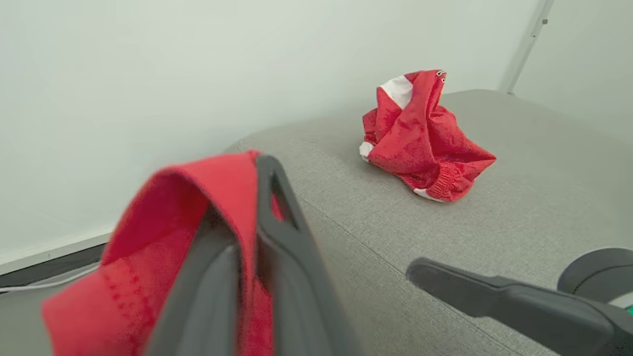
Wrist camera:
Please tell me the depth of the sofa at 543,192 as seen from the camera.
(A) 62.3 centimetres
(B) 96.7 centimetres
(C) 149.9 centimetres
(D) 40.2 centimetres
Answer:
(A) 62.3 centimetres
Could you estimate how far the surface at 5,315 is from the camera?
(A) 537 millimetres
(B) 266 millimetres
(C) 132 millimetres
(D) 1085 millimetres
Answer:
(A) 537 millimetres
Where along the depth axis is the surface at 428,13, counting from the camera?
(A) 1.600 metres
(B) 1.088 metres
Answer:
(B) 1.088 metres
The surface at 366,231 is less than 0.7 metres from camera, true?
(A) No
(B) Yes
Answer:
(B) Yes
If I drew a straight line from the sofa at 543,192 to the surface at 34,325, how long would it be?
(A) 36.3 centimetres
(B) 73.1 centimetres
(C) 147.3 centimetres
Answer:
(B) 73.1 centimetres
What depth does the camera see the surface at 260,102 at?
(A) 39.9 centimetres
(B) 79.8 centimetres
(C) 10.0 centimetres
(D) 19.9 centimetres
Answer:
(B) 79.8 centimetres
